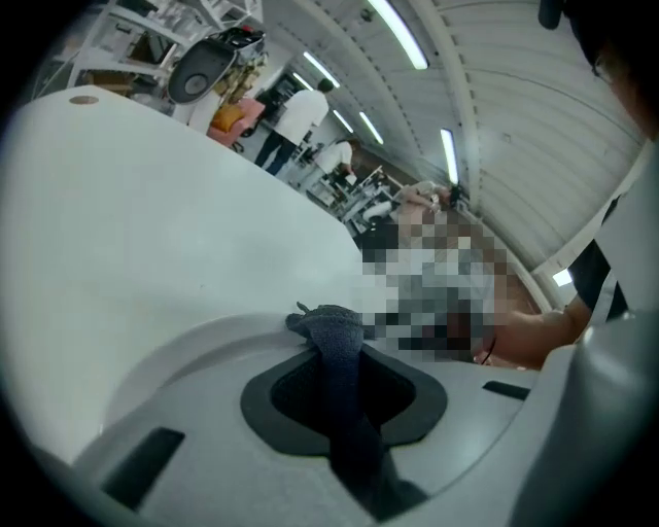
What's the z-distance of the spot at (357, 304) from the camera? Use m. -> I'd say 0.287 metres.
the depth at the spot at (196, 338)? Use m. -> Roughly 0.082 metres.
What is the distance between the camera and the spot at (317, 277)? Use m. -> About 0.241 metres from the camera.
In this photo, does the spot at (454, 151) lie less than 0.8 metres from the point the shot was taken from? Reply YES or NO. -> NO.
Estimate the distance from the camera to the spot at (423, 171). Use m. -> I'd estimate 3.929 metres.
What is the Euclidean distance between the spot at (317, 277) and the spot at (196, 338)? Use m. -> 0.177 metres or so.
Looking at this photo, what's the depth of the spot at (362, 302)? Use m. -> Roughly 0.311 metres.
